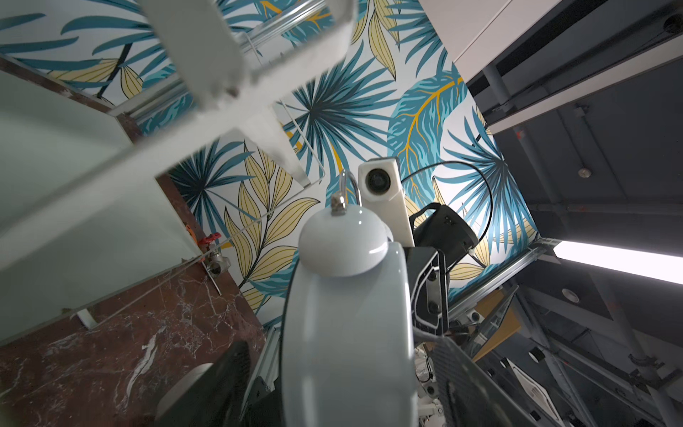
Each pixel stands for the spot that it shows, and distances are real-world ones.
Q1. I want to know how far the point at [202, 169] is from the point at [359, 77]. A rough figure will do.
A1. roughly 22 inches

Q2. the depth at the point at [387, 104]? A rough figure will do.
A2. roughly 30 inches

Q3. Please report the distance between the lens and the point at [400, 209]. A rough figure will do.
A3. roughly 8 inches

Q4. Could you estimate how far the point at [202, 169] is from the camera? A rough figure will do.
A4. roughly 29 inches

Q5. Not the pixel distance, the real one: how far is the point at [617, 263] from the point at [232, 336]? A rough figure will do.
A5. roughly 38 inches

